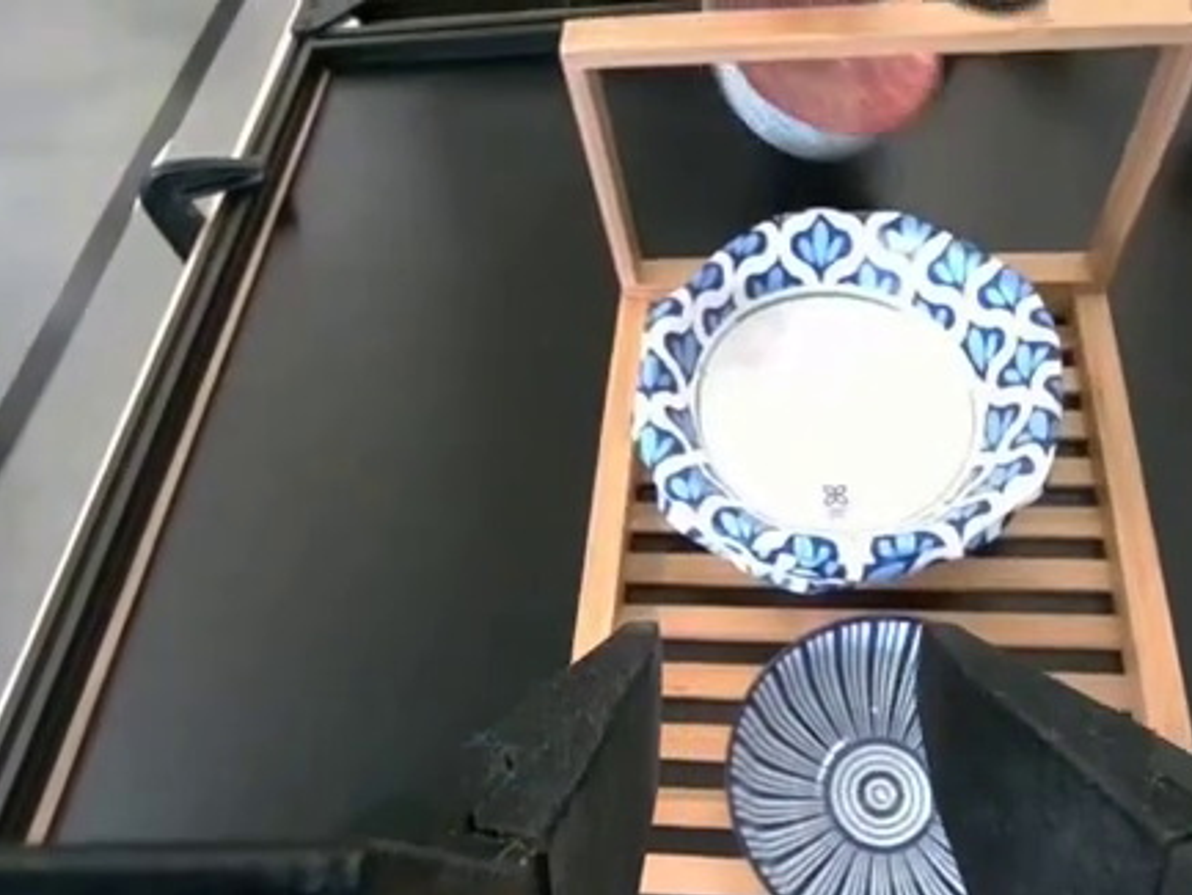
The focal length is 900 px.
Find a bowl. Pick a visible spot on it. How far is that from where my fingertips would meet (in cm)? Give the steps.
Where the fingertips would meet: at (793, 661), depth ≈ 11.0 cm
Bowl: at (852, 384), depth ≈ 43.4 cm
Forward = object depth − fingertip depth = 43.4 − 11.0 = 32.4 cm
Right of the fingertips ≈ 5.9 cm
Down from the fingertips ≈ -7.8 cm
Straight-line distance = √(forward² + right² + down²) = √(32.4² + 5.9² + (-7.8)²) = 33.8 cm
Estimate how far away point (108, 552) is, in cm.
44.6
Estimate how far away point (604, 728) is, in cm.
7.5
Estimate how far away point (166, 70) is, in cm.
193.2
